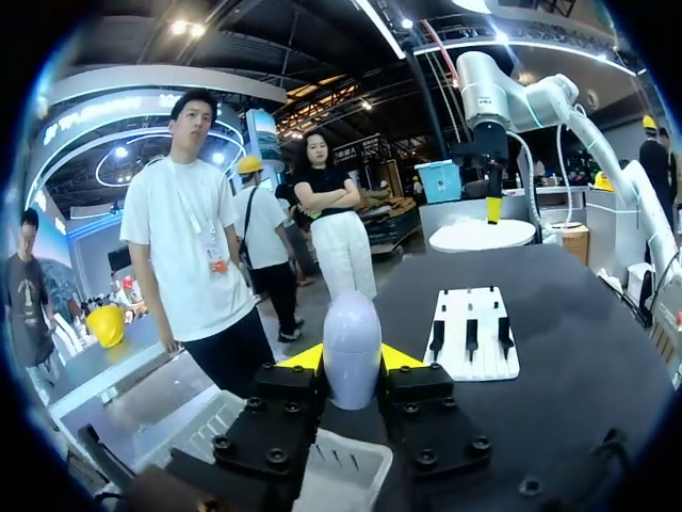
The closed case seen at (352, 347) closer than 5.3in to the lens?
Yes.

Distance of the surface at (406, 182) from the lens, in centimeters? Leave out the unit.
616.5

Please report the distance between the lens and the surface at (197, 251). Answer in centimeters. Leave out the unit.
62.3

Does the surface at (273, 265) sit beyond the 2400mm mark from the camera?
No.

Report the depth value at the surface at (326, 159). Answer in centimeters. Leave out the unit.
134.8

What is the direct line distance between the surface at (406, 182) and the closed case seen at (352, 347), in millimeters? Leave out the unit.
6705

